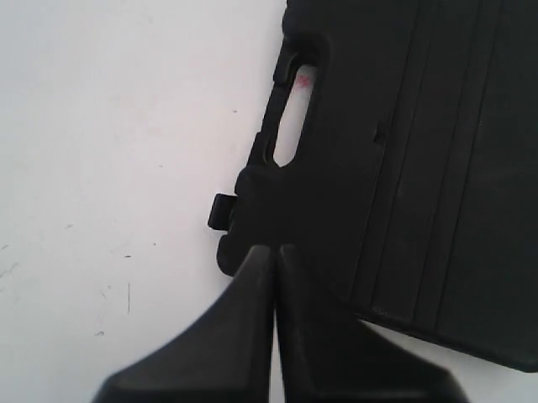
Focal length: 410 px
The lateral offset of the case at (420, 151) from the gripper fingertips is 9.9 centimetres to the right.
Looking down the gripper's axis, the fingertips are behind the case at (420, 151) by 15.8 centimetres.
